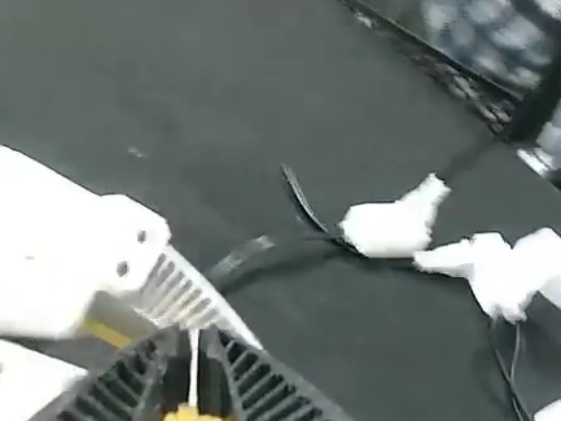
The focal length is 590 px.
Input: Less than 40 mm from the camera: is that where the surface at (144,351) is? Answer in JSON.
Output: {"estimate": false}
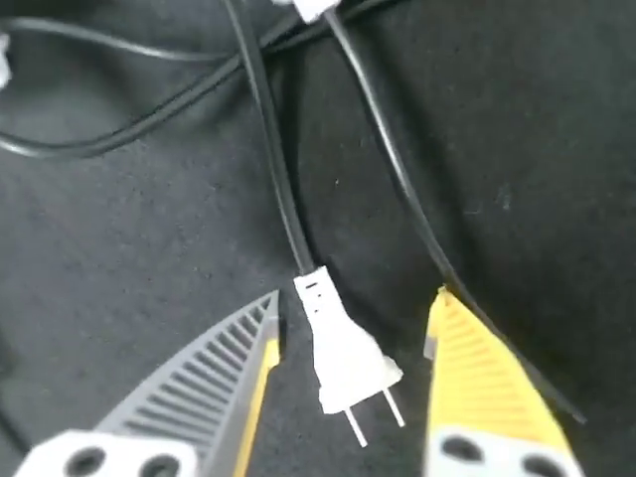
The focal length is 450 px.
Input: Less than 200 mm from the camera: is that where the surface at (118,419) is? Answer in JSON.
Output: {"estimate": true}
